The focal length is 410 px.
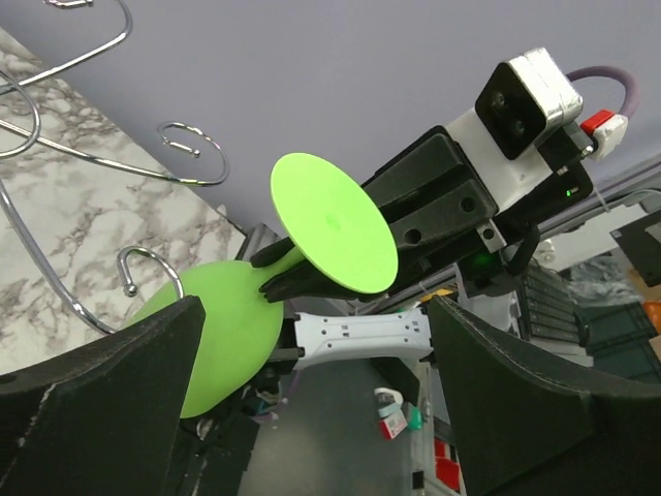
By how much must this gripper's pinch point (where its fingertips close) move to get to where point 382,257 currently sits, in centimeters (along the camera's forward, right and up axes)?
(3.7, 2.9, 1.7)

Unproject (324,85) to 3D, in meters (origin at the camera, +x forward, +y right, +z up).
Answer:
(0.598, -0.014, 0.248)

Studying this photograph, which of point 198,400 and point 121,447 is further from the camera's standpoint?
point 198,400

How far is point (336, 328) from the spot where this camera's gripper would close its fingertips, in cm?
38.3

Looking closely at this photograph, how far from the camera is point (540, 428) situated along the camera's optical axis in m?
0.07

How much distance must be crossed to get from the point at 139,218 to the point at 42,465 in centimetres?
58.6

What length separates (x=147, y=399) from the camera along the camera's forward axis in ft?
0.34

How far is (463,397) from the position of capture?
0.365ft

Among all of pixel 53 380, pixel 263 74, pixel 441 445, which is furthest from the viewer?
pixel 441 445

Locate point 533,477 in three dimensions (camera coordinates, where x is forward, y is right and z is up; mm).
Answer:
(74, 37, -41)

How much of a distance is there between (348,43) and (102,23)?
360 millimetres

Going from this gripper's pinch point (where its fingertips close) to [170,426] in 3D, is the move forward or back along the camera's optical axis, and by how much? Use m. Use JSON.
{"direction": "back", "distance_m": 0.030}

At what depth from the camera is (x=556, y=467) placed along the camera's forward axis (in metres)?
0.07

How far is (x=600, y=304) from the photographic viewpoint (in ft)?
6.98

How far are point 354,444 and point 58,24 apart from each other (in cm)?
81.8

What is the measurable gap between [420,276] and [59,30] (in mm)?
670

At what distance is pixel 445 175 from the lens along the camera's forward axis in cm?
22.3

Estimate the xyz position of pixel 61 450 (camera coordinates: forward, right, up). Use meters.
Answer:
(0.072, -0.049, -0.035)

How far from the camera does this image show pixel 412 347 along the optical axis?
0.54m

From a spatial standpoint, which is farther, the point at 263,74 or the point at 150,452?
the point at 263,74

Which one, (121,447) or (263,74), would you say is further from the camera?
(263,74)

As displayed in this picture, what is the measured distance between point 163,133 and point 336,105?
299mm

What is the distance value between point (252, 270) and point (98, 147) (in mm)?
516

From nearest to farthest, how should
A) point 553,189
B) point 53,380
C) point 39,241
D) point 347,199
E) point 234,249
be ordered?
point 53,380 < point 347,199 < point 553,189 < point 39,241 < point 234,249

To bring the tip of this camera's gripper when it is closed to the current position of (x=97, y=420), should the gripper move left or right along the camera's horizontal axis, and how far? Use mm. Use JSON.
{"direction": "left", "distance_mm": 42}

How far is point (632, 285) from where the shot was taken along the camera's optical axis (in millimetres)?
2085

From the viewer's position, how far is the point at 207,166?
720mm
